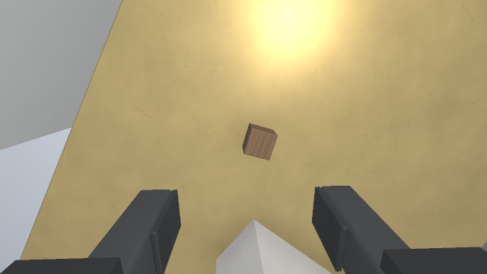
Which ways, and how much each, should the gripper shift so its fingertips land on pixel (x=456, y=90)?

Right: 0.252 m; up: 0.031 m; forward: 0.176 m.

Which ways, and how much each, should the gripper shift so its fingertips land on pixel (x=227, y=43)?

Left: 0.014 m; up: 0.081 m; forward: 0.167 m.

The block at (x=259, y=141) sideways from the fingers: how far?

Right: 0.019 m.

